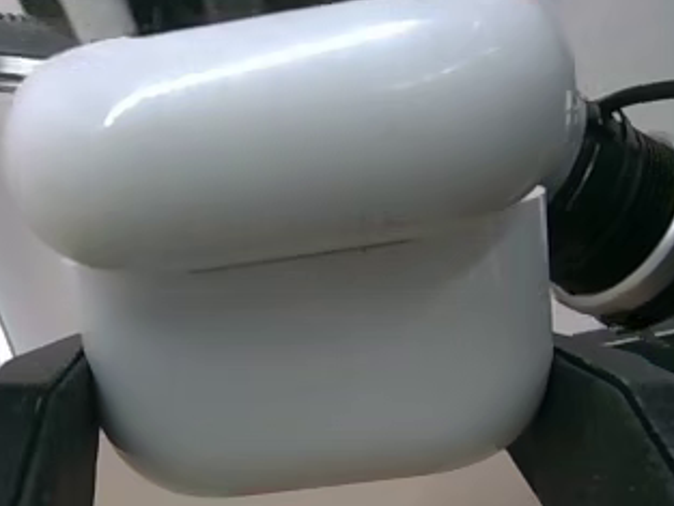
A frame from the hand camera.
<question>Tell me the distance from the viewpoint to the spot at pixel (319,453).</question>
<answer>About 3.5 inches.</answer>
<question>Checking: how far is the spot at pixel (483,317) from my camera right now?</question>
<answer>About 3.4 inches.</answer>
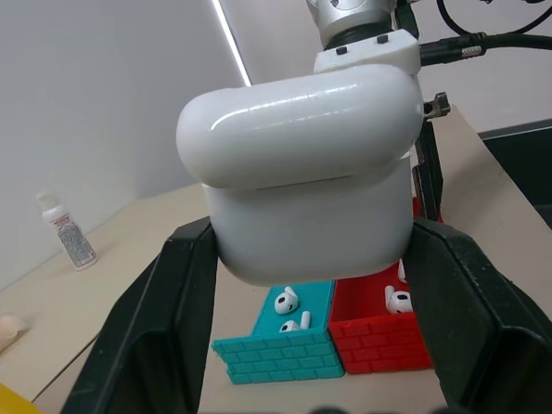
<question>Tell me the distance from the viewpoint to the spot at pixel (198,269).</question>
<answer>About 3.0 inches.</answer>
<question>Checking: how far is the spot at pixel (401,192) from my camera right now?</question>
<answer>About 3.3 inches.</answer>
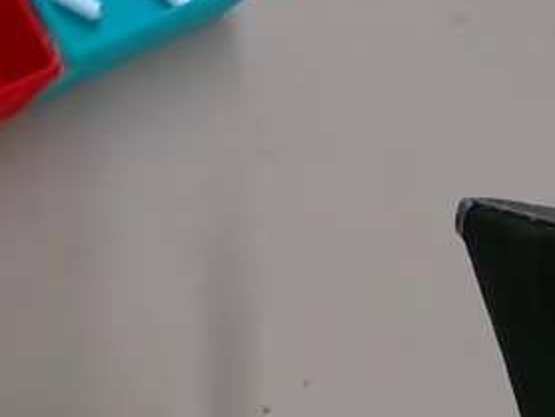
<question>Tell me the distance from the viewpoint to the spot at pixel (282,356).</question>
<answer>About 8.8 inches.</answer>
<question>Checking: how far is the spot at pixel (308,118) from my camera right now?</question>
<answer>About 9.7 inches.</answer>
